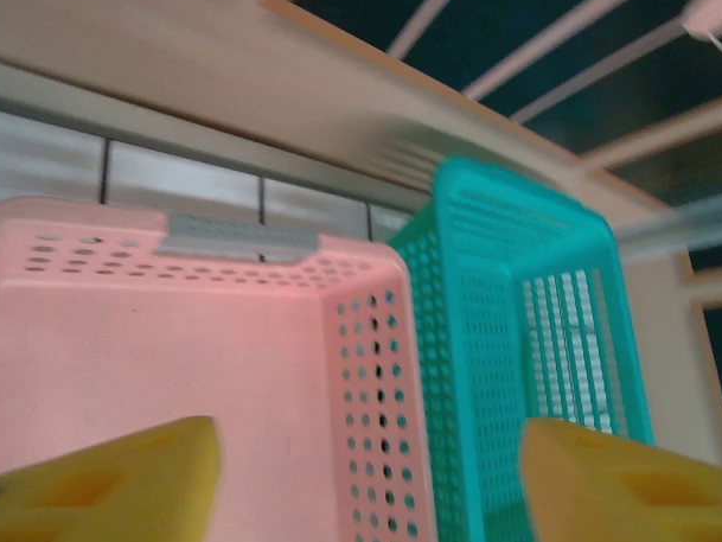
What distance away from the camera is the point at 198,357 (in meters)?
0.28

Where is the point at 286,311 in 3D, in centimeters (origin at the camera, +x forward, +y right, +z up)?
(32.0, -5.1, -2.7)

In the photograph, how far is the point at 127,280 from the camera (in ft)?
0.82

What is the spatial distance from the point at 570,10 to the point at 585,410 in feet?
1.14

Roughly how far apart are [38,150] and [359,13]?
185 mm

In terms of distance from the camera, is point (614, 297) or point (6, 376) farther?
point (614, 297)

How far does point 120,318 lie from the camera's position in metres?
0.25

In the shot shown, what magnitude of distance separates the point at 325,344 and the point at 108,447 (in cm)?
25.8

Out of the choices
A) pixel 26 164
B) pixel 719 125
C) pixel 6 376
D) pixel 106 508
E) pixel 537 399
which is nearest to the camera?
pixel 106 508

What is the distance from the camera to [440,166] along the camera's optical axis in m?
0.30

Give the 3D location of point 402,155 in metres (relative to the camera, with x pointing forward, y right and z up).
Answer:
(0.398, 0.035, 0.098)

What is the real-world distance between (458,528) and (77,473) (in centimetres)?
22.9

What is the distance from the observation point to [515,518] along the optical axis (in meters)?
0.42

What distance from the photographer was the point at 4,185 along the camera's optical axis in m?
0.23

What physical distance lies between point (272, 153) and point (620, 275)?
0.34 meters

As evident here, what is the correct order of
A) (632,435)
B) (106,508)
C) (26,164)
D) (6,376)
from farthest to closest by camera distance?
(632,435) > (26,164) > (6,376) > (106,508)

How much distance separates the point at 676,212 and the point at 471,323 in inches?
13.60

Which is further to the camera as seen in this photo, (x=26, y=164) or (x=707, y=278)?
(x=707, y=278)

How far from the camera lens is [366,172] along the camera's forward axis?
42.2 centimetres

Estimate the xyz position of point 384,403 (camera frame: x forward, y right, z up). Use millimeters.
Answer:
(288, 15, -81)

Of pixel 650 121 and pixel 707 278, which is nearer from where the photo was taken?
pixel 650 121

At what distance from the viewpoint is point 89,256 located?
0.21 m

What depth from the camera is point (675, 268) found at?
611 mm
